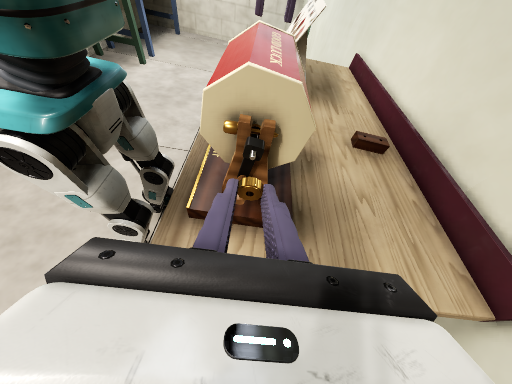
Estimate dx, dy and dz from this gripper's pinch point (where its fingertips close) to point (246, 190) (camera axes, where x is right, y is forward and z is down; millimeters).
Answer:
(-3, -9, -1)

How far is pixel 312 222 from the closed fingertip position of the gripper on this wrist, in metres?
0.246

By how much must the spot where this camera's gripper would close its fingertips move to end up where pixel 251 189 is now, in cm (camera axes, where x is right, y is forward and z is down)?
(0.2, -1.1, -0.2)

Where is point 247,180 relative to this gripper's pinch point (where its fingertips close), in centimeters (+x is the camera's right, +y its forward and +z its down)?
(-0.2, -1.1, -1.2)

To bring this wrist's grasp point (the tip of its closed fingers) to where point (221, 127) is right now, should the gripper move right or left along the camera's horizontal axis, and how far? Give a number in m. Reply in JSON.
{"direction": "left", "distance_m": 0.046}

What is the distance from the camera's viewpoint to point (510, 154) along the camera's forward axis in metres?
0.376

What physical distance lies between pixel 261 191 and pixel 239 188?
0.024 m

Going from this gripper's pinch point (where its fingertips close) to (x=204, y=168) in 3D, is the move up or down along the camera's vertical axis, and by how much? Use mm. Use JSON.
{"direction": "up", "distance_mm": 50}

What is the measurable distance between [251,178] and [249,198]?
25mm

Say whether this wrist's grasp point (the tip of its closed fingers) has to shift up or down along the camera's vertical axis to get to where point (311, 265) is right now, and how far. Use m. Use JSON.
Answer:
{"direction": "down", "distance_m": 0.031}

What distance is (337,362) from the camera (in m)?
0.047

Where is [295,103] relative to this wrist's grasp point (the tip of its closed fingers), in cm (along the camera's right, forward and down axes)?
(5.9, 4.1, -11.7)

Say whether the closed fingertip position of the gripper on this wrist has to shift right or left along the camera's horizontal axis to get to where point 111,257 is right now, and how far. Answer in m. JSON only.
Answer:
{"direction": "left", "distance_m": 0.043}

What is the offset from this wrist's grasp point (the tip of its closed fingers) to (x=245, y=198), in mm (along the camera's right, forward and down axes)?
(-5, 3, 8)

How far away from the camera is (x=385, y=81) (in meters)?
0.779

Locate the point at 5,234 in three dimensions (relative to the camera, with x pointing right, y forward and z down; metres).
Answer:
(-1.339, 1.009, 0.227)

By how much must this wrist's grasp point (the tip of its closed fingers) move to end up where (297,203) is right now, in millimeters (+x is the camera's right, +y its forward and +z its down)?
(102, 224, 27)

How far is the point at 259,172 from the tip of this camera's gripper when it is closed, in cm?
11.8

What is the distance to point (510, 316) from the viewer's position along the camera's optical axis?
0.330 metres
